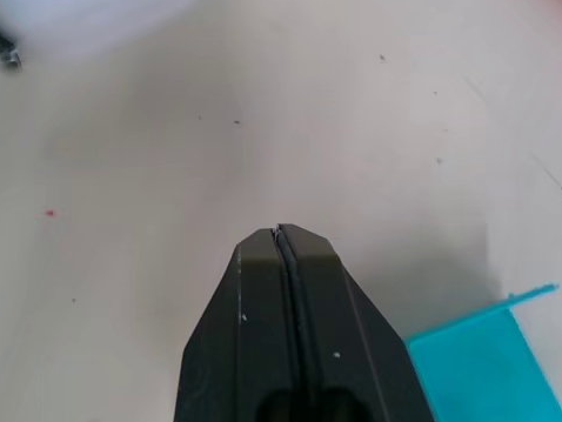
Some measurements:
What's the range from the camera to the spot at (193, 363)? In centimetres, please. Number only.

6.1

Camera-to-spot at (409, 222) range? In centimetres, please. Number only.

21.3

camera to the spot at (462, 228) distance pls
In centimetres, please. Number only.

21.6

What depth would a depth sensor at the camera report for the spot at (303, 276)? In centimetres, please. Number only.

7.2

What's the depth to the spot at (21, 21)? In centimetres, please. Number only.

9.3

depth of the spot at (413, 260)
In centimetres, please. Number only.

20.4

Find the real distance, not the image one, between the spot at (303, 239) and the spot at (413, 260). In centimetres, please. Number only.

13.2

